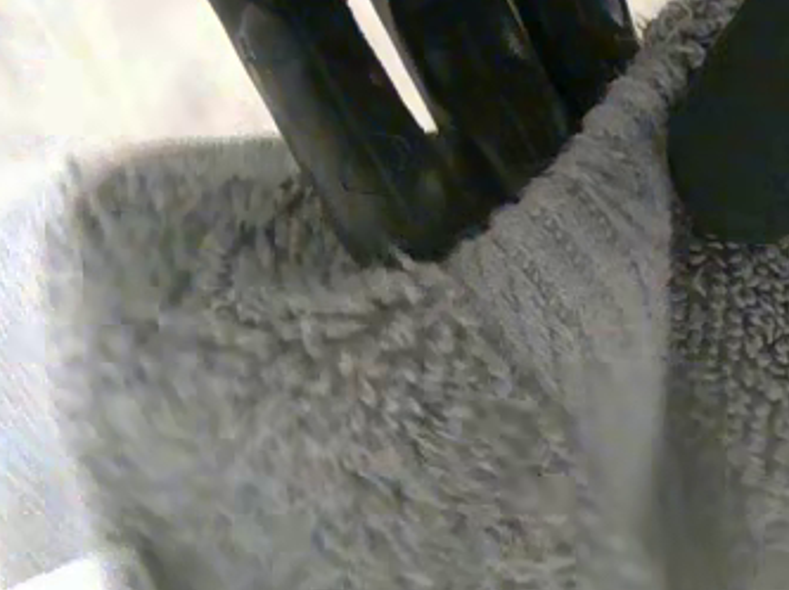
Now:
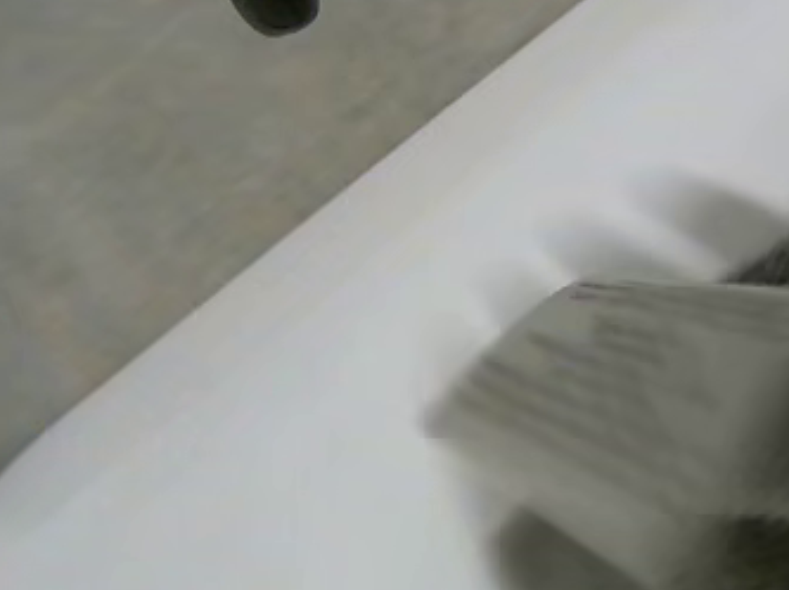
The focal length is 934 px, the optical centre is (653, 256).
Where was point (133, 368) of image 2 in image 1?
out of view
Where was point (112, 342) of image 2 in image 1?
out of view
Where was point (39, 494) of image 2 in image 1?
out of view
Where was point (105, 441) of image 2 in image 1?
out of view
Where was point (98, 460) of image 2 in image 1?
out of view
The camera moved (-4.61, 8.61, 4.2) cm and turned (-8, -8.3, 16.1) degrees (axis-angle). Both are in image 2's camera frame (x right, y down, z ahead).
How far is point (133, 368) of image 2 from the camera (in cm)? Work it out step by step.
Match in image 1: out of view, so can't triangulate
Depth by eye ≈ 50.1 cm
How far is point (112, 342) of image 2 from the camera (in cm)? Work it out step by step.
Match in image 1: out of view, so can't triangulate
Depth by eye ≈ 50.7 cm
